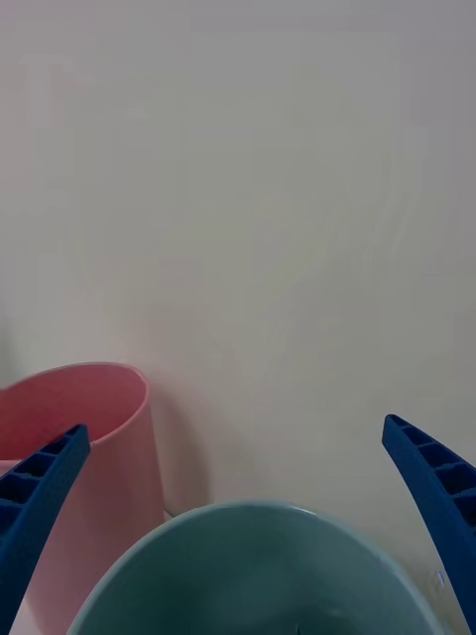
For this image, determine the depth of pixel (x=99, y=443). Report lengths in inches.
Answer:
About 12.3in.
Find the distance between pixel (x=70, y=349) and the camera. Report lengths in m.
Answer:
Depth: 0.576m.
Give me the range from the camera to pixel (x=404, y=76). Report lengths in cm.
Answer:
Depth: 20.2cm.
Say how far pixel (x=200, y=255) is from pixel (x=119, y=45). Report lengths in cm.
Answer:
It comes to 19.2cm.
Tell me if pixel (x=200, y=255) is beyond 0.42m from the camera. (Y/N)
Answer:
N
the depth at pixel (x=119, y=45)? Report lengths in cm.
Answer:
Maybe 32.7cm.
